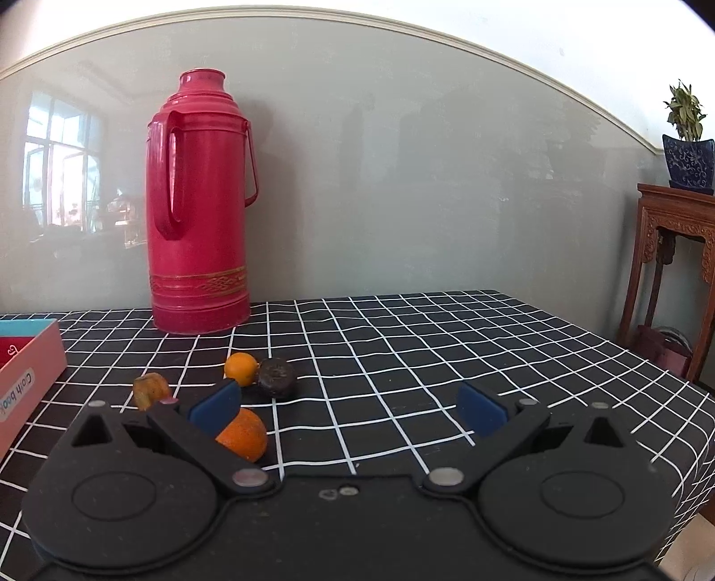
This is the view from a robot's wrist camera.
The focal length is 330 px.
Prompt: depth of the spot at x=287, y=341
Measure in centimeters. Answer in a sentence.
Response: In this image, the depth of the spot at x=287, y=341 is roughly 38.7cm.

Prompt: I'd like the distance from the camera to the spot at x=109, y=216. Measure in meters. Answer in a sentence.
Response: The depth of the spot at x=109, y=216 is 0.444m.

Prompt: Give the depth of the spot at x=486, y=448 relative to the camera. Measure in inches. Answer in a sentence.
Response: Looking through the camera, the spot at x=486, y=448 is about 2.5in away.

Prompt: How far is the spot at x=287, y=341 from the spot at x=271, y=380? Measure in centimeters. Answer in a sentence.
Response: The real-world distance between the spot at x=287, y=341 and the spot at x=271, y=380 is approximately 12.2cm.

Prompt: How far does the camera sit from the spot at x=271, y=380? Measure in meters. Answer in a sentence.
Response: In this image, the depth of the spot at x=271, y=380 is roughly 0.267m.

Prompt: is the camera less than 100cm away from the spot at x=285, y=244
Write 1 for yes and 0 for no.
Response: 1

